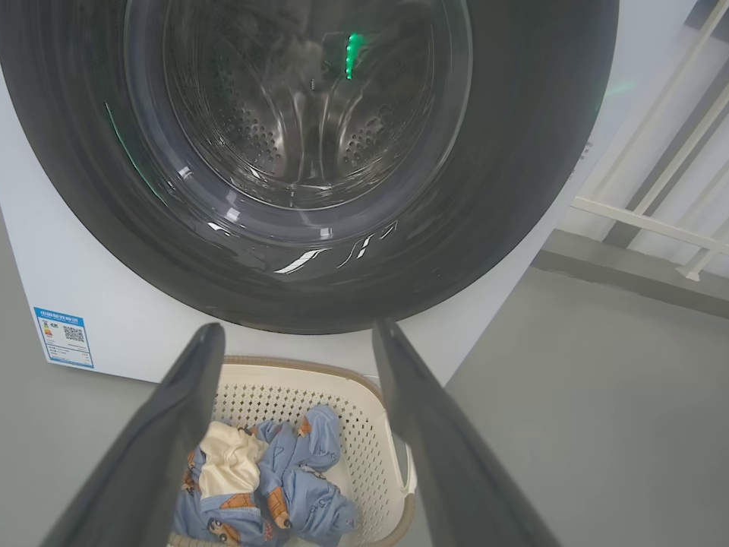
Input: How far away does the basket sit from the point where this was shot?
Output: 0.527 meters
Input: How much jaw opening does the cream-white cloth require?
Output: 0.062 meters
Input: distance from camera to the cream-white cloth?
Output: 0.441 meters
